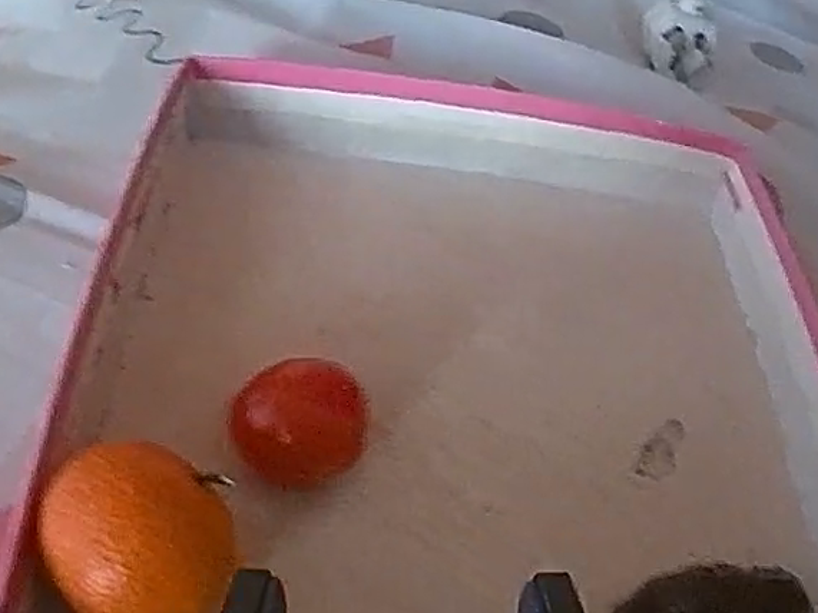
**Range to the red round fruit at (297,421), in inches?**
7.3

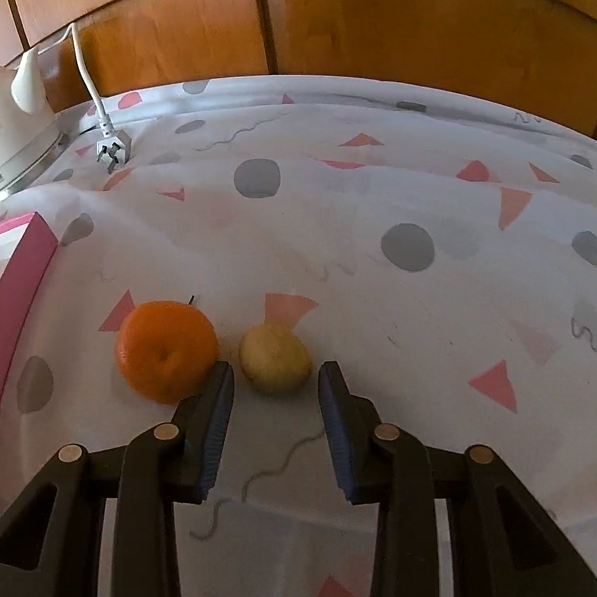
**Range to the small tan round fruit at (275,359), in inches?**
4.5

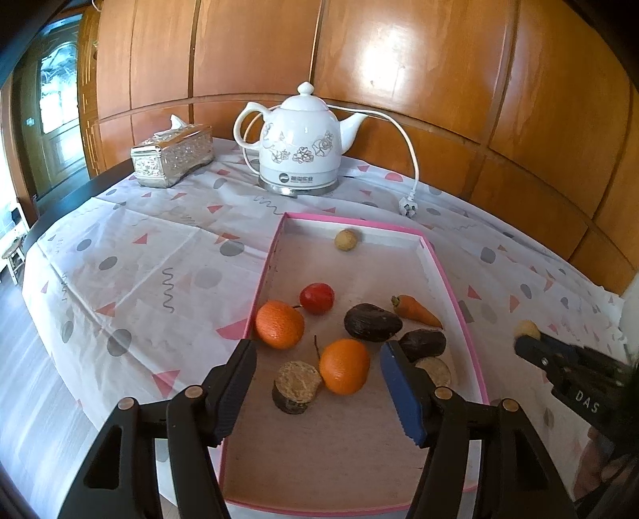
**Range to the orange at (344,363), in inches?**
6.1

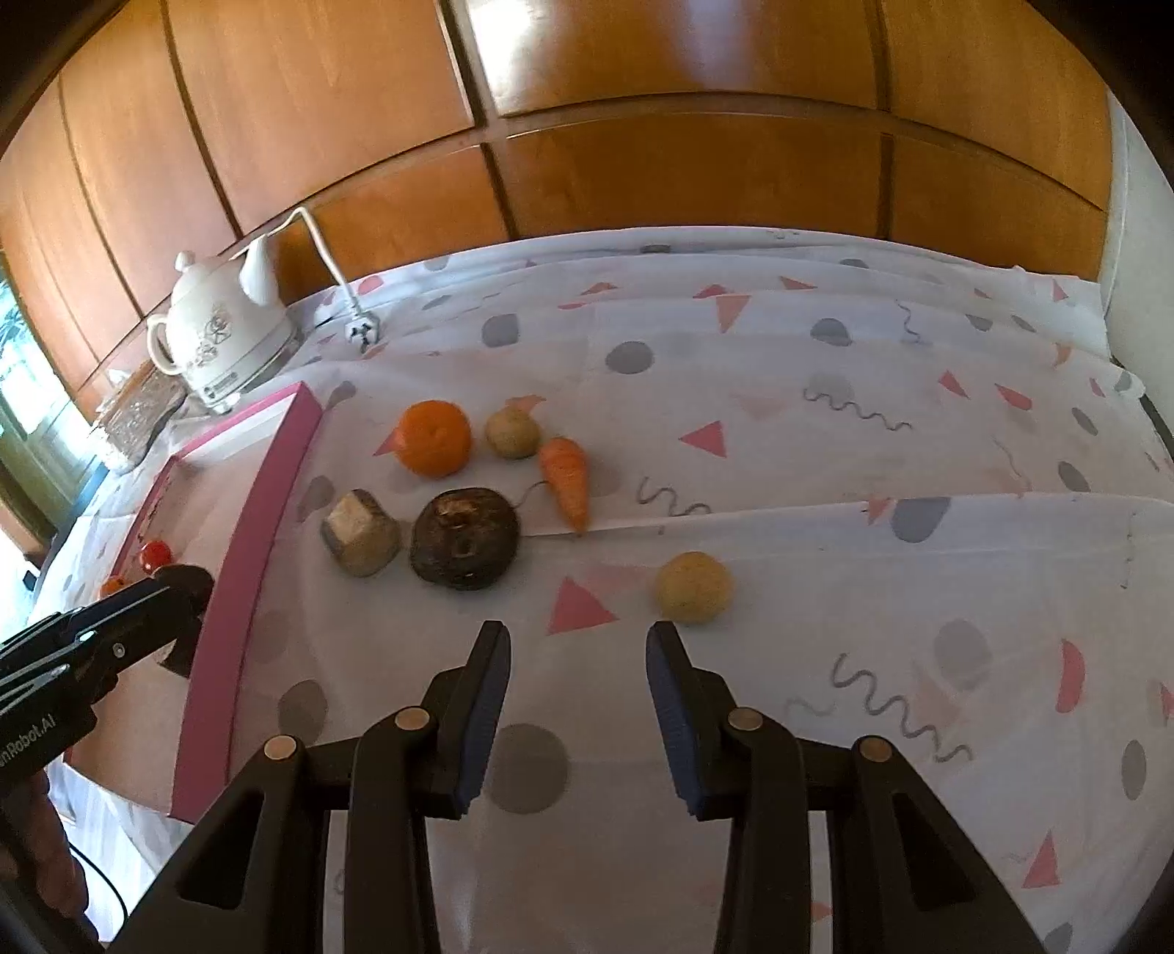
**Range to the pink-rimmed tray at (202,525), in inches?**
9.9

